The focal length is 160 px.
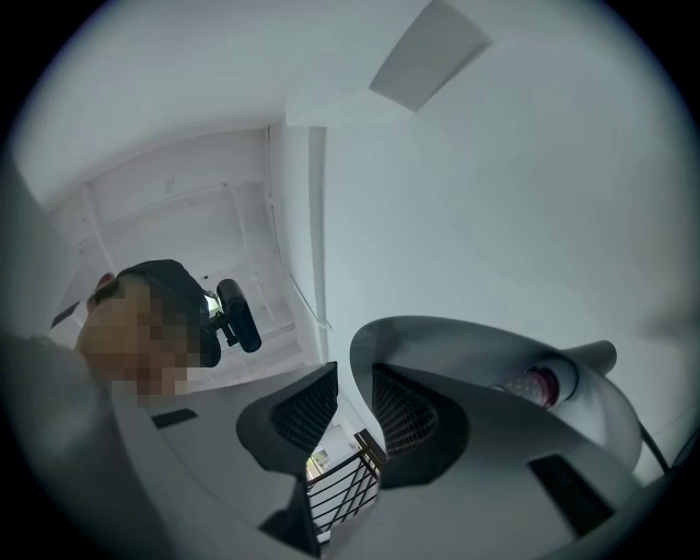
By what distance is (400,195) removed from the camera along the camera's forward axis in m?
0.369

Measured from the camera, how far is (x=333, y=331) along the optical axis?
1.152 m

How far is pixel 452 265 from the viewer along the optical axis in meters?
0.317

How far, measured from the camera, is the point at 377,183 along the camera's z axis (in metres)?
0.415

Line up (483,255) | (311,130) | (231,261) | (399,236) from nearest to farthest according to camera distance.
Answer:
(483,255)
(399,236)
(311,130)
(231,261)

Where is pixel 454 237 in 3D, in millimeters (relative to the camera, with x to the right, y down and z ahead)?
(195, -84, 296)

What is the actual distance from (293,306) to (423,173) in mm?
2080

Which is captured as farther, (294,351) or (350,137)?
(294,351)

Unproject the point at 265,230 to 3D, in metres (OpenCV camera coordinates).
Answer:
(-0.915, -0.497, 1.488)

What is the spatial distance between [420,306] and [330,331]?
0.927m

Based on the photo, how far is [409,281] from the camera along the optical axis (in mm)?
432

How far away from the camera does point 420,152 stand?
0.286 meters

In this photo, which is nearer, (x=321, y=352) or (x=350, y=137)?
(x=350, y=137)

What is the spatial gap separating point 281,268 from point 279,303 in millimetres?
712

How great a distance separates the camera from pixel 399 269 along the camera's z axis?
0.451 meters

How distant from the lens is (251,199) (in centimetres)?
124.8

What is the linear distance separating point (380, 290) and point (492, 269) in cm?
35.4
